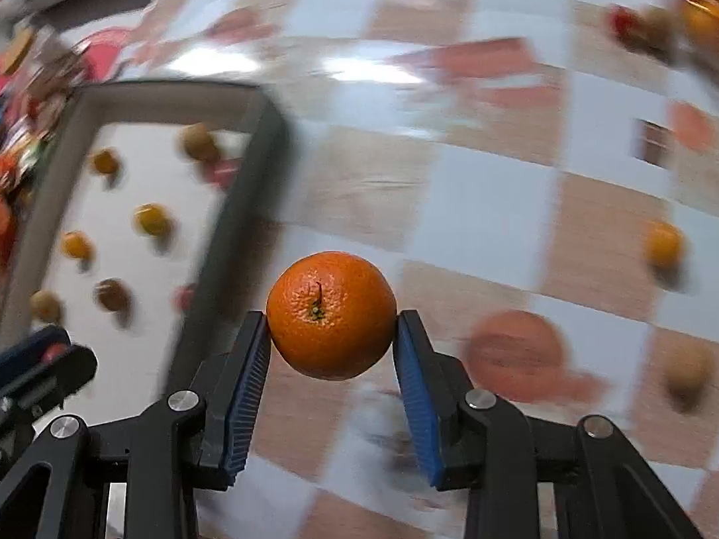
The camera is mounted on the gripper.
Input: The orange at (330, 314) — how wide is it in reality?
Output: 3.6 centimeters
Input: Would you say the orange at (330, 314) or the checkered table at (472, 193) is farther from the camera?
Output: The checkered table
